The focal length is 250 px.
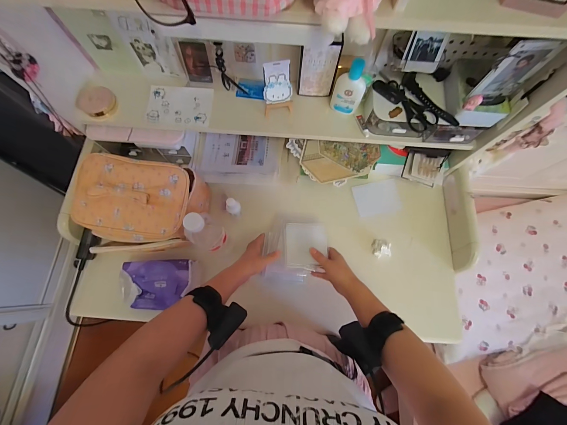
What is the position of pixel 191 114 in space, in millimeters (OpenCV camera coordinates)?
(-210, -224, 558)

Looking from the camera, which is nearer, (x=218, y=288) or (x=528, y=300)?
(x=218, y=288)

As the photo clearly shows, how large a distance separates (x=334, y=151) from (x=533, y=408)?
0.856 meters

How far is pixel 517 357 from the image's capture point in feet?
2.373

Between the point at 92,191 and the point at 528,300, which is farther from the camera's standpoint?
the point at 528,300

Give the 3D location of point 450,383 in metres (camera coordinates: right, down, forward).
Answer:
(0.192, 0.197, 0.282)

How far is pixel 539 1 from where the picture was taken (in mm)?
300

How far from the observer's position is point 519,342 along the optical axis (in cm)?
74.3

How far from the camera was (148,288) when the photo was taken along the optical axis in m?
0.575

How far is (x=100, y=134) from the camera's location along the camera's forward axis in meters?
0.592

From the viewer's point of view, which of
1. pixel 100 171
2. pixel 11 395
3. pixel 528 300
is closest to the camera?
pixel 100 171

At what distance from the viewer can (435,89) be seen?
1.738ft

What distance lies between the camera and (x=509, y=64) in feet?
1.294

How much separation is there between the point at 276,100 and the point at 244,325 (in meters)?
0.456

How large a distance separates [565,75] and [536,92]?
0.134 feet

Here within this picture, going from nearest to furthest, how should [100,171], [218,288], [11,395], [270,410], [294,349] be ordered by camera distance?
[270,410]
[294,349]
[218,288]
[100,171]
[11,395]

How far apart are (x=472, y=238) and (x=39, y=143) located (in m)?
1.330

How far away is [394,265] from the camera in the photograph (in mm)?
634

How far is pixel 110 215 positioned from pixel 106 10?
1.245 feet

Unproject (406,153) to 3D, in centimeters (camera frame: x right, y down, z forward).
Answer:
(32.2, -15.4, 64.1)

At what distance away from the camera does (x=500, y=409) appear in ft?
2.250

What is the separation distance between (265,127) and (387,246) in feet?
1.382
